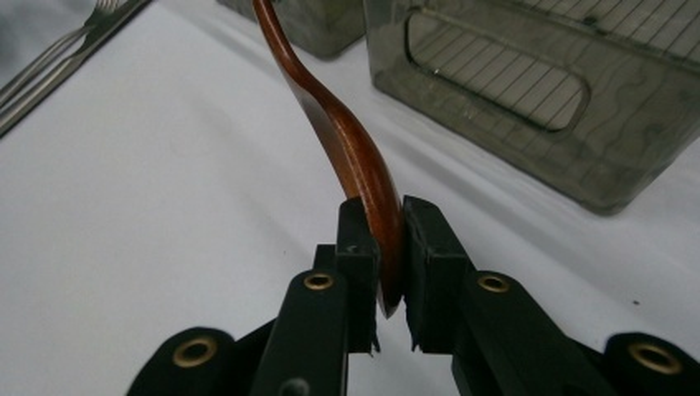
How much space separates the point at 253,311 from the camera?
156 millimetres

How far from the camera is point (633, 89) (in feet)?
0.374

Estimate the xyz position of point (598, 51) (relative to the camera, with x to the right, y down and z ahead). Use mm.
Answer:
(79, -47, 114)

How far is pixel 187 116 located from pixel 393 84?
134 mm

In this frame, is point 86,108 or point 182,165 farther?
point 86,108

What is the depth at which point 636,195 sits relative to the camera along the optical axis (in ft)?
0.479

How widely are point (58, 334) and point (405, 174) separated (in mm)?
180

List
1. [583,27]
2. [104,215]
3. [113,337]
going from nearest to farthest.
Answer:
[583,27], [113,337], [104,215]

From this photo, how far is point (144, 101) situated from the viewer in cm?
24.7

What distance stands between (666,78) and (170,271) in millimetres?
205

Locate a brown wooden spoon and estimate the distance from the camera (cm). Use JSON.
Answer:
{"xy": [331, 124], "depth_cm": 10.3}

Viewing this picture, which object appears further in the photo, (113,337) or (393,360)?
(113,337)

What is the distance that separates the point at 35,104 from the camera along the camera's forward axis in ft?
0.859

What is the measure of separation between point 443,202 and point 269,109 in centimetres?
12.2

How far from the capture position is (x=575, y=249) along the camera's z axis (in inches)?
5.84

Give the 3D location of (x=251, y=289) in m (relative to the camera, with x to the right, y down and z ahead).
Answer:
(-0.044, 0.041, 0.161)

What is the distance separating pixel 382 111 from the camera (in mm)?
208

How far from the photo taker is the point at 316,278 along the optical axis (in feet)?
0.232
